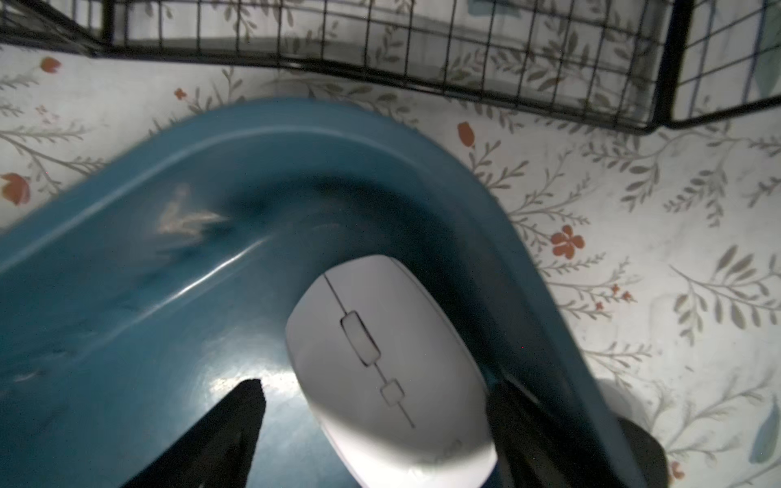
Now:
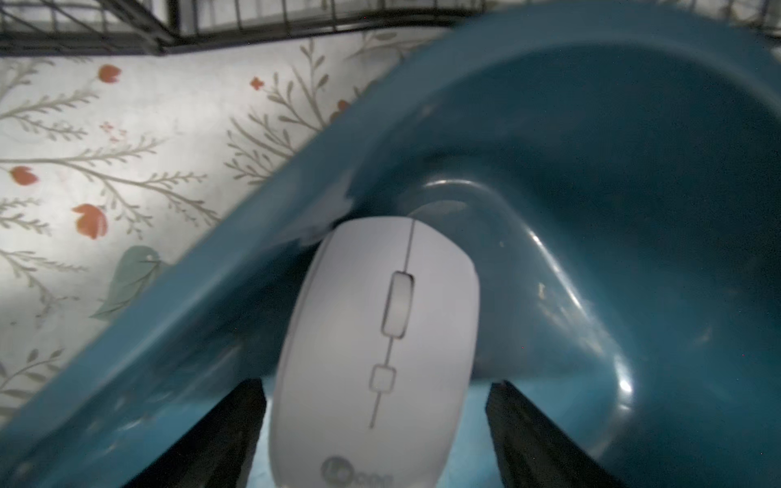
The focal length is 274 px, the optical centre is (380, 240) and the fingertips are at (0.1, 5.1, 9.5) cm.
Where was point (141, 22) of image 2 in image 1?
[64, 32]
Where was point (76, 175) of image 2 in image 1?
[8, 147]
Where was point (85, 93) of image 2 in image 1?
[27, 78]
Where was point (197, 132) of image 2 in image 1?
[121, 127]
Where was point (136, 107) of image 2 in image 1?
[70, 97]
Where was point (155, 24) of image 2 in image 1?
[79, 34]
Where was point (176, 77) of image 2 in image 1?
[109, 77]
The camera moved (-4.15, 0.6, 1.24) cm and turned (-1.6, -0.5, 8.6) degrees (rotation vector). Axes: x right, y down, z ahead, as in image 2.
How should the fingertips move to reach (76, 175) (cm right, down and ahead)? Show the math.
Same point in image 1: (8, 147)
Lens distortion: small
With the camera's turn undone = (8, 147) rotated by (1.6, 0.5, -8.6) degrees = (2, 196)
Disparity in x = 2 - 76 = -74 px
Pixels from centre = 2 - 380 = -378 px
Depth = (focal length * move right - pixels from centre * move ahead) / disparity = (274 * (-4.15) - (-378) * 1.24) / (-74) = (-1137.1 - (-468.72)) / (-74) = -668.38 / (-74) = 9.0 cm
Right of the camera ~ -10.0 cm
Down from the camera ~ -2.0 cm
From the fingertips = (right, down, depth) - fingertips = (-10.0, -2.0, 9.0) - (0.1, 5.1, 9.5) = (-10.1, -7.1, -0.5) cm
Would closing now pinch that exact spot? no
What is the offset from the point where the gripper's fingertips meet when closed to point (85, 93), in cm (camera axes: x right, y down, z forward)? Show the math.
Same point in image 1: (27, 78)
Lens distortion: small
With the camera's turn undone = (27, 78) rotated by (1.6, 0.5, -8.6) degrees = (8, 125)
Disparity in x = 8 - 85 = -77 px
Pixels from centre = 8 - 380 = -372 px
Depth = (focal length * move right - pixels from centre * move ahead) / disparity = (274 * (-4.15) - (-372) * 1.24) / (-77) = (-1137.1 - (-461.28)) / (-77) = -675.82 / (-77) = 8.8 cm
Right of the camera ~ -9.5 cm
Down from the camera ~ -4.4 cm
From the fingertips = (right, down, depth) - fingertips = (-9.5, -4.4, 8.8) - (0.1, 5.1, 9.5) = (-9.6, -9.5, -0.7) cm
Would closing now pinch that exact spot? no
